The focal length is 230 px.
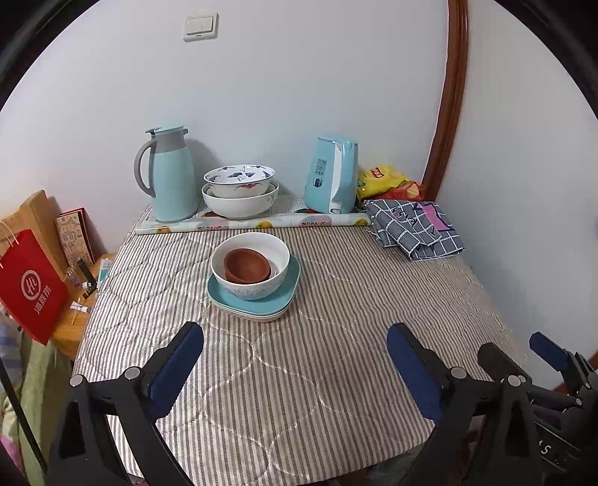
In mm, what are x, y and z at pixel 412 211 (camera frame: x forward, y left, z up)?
(556, -319, 134)

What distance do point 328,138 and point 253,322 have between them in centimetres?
45.7

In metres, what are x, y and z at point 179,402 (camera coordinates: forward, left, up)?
(0.230, 0.152, -0.186)

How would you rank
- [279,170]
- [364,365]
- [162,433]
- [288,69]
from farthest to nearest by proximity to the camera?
[279,170]
[288,69]
[364,365]
[162,433]

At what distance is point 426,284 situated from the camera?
0.443 meters

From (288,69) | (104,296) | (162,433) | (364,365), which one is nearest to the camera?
(162,433)

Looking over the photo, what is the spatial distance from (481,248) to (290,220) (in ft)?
2.007

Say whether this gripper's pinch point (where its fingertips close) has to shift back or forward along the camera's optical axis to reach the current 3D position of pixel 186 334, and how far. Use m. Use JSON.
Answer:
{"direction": "back", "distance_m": 0.039}

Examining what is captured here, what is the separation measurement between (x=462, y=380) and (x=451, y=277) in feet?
1.705

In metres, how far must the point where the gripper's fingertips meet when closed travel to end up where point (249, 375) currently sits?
0.200

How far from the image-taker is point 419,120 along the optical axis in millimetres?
598

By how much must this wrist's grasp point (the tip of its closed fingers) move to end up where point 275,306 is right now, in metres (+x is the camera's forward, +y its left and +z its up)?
(0.211, 0.030, -0.035)

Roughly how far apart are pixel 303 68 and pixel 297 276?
0.553m

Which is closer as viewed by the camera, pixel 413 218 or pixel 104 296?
pixel 104 296

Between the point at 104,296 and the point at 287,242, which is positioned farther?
the point at 287,242

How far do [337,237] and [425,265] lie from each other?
0.742 feet

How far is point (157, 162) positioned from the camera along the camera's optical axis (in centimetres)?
42.9

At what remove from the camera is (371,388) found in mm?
273

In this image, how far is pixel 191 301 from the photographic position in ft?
1.179

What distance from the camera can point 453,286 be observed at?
1.451 ft

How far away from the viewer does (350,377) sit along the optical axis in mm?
286

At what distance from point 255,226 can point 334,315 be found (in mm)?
278

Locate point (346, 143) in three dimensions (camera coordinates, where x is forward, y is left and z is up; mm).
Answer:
(458, -114, 260)

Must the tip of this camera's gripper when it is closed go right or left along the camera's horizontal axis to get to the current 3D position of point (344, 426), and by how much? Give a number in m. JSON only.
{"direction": "right", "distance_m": 0.063}

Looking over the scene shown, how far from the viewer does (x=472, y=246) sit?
598 millimetres

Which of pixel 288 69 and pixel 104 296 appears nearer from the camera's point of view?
pixel 104 296

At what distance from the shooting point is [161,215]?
0.507 m
